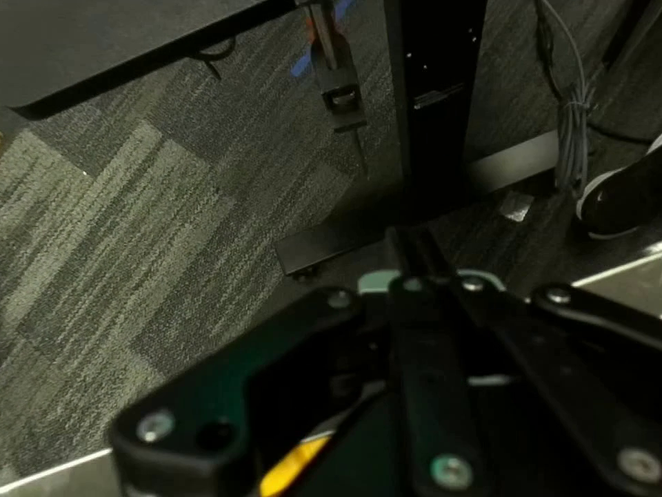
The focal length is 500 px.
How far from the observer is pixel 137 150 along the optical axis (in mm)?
1125

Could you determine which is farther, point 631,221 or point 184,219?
point 184,219

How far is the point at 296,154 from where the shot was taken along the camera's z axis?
103.9 centimetres

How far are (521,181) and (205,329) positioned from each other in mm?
648

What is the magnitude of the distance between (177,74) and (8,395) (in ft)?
2.511

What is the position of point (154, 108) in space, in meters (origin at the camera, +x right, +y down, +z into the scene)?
(-0.400, -0.318, 1.146)

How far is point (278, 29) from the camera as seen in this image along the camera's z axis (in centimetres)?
113.5

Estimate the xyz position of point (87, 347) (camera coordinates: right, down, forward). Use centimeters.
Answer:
(-48.8, 19.8, 102.3)

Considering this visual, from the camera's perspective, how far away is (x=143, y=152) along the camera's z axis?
111.9 cm

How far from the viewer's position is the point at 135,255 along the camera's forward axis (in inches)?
41.50

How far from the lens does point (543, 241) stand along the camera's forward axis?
0.902m

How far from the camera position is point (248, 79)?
111.4cm

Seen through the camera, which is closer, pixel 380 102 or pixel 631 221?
pixel 631 221

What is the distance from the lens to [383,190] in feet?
3.193

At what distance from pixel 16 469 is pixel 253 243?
0.624m

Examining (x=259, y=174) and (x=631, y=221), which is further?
(x=259, y=174)

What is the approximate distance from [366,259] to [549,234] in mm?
335

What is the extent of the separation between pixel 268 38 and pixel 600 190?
0.764 m

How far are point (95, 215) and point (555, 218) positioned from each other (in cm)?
94.0

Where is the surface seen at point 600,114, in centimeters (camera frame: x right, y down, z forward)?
(50.1, -24.9, 91.9)

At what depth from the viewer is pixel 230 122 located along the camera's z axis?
3.588ft
